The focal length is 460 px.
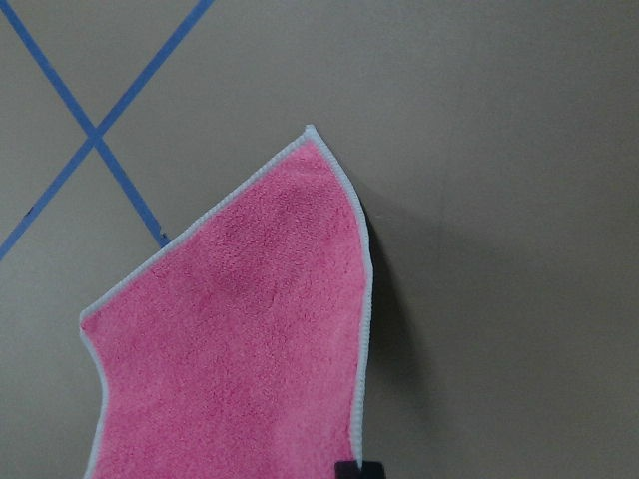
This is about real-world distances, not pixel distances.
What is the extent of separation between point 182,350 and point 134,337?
1.85 inches

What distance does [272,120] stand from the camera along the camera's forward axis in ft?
1.014

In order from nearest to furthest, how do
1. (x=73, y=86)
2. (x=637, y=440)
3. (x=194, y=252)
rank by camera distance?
1. (x=637, y=440)
2. (x=194, y=252)
3. (x=73, y=86)

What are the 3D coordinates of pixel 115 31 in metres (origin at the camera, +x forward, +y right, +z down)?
(0.363, -0.162, -0.163)

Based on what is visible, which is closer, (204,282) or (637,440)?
(637,440)

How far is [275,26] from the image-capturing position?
0.311m

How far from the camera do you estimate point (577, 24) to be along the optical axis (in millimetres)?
243

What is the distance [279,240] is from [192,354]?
101 mm

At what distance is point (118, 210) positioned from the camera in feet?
1.168

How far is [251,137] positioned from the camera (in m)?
0.314

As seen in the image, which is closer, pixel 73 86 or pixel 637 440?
pixel 637 440

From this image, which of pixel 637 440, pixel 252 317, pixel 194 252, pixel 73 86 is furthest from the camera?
pixel 73 86

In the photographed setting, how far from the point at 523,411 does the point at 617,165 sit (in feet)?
0.454

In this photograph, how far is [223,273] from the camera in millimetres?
304

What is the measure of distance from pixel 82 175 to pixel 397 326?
277 mm

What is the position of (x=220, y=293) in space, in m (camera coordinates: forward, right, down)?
(0.305, -0.066, 0.037)

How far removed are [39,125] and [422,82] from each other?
0.323 meters

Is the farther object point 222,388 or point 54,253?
point 54,253

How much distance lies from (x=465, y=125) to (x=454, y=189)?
0.037 metres

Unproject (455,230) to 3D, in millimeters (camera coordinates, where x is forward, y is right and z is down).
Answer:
(264, 78, -4)

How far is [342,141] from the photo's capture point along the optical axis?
0.953 feet

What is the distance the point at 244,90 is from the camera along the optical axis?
31.8cm

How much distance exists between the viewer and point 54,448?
0.376m
